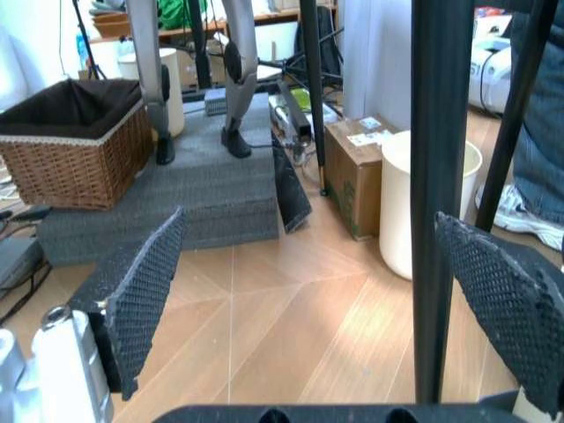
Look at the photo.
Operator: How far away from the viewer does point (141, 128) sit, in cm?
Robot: 115.3 cm.
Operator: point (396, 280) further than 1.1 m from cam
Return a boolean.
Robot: False
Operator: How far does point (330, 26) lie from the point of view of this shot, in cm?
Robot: 213.9 cm.
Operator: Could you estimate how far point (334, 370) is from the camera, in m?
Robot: 0.637 m.
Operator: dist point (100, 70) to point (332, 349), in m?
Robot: 2.039 m.
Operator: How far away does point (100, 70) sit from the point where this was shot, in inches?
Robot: 74.8 in.
